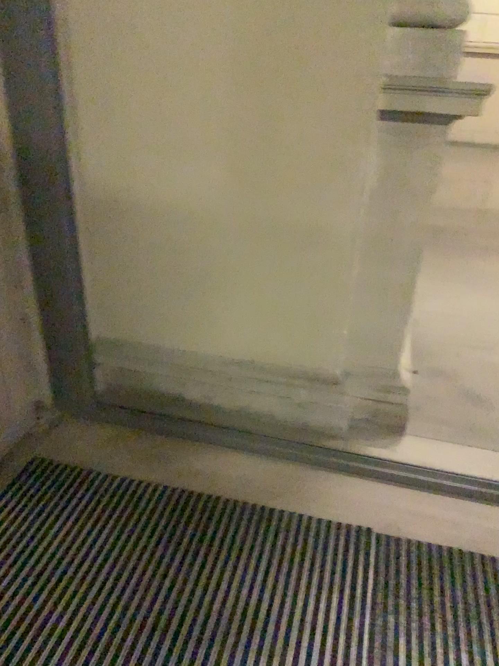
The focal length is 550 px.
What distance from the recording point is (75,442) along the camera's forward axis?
2.14 m

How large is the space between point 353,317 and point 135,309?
35.4 inches

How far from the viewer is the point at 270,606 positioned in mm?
1562

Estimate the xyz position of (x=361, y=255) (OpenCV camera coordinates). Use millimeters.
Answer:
(419, -263, 2045)

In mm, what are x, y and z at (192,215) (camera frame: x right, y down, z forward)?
(-209, -409, 2051)

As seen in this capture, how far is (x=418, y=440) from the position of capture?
2.25 m

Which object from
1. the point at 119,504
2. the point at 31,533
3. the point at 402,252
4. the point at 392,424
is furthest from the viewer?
the point at 392,424

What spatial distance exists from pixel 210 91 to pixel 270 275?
68cm

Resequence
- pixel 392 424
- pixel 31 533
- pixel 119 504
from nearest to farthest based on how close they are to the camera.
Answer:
pixel 31 533 → pixel 119 504 → pixel 392 424

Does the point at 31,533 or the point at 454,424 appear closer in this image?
the point at 31,533

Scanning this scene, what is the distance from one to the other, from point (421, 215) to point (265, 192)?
0.55 m

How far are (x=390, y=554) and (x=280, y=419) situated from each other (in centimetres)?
72

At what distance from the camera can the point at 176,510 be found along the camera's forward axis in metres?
1.86

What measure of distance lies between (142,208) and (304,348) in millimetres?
827

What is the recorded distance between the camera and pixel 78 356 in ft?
7.27

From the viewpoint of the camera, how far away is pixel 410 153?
1.84 metres

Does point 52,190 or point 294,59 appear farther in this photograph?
point 52,190

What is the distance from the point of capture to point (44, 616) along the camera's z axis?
1.51 metres

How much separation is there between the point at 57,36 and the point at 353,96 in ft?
3.16

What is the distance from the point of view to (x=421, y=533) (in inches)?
71.1

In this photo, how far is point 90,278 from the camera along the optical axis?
229 centimetres

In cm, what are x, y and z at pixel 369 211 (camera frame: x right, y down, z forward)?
(43, -41, 196)

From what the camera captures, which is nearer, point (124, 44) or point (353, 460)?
point (124, 44)
